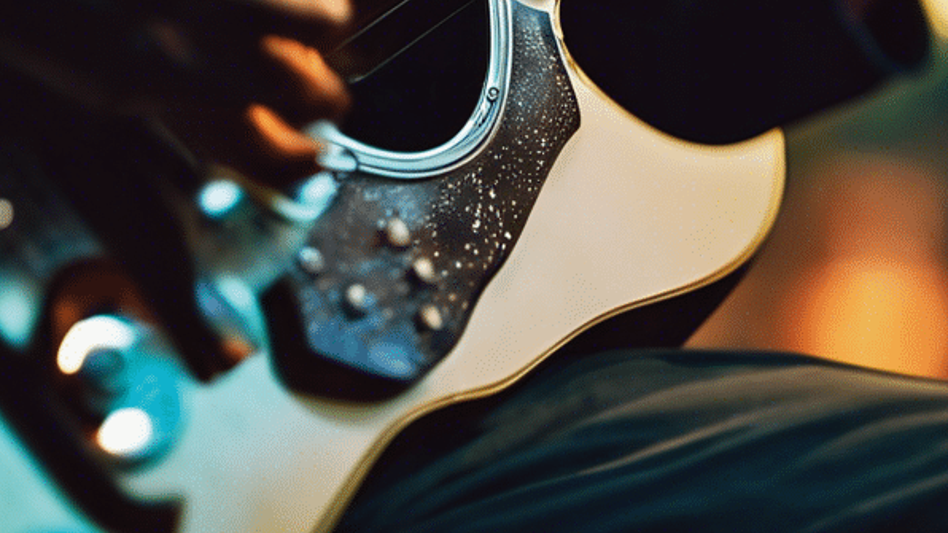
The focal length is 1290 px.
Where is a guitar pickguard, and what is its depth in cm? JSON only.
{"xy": [419, 242], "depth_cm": 36.3}
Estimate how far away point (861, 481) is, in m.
0.34
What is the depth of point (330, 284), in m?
0.34
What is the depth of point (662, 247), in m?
0.43
